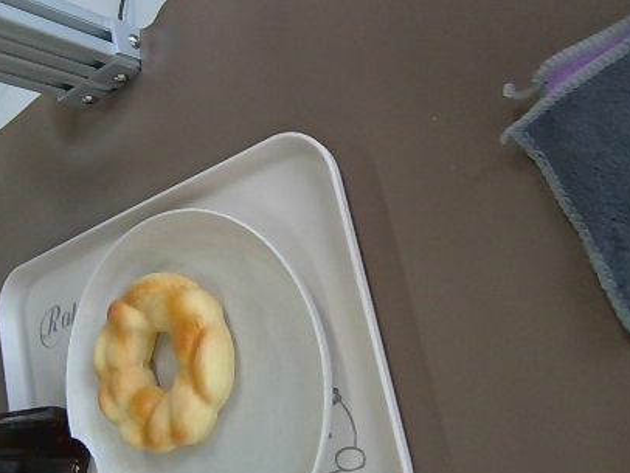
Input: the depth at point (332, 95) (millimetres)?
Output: 395mm
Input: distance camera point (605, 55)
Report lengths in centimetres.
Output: 30.5cm
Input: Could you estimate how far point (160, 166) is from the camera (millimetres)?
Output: 470mm
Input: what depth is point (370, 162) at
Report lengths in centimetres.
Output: 37.9cm
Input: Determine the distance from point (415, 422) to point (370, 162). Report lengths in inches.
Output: 5.3in
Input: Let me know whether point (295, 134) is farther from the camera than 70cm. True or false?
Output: False
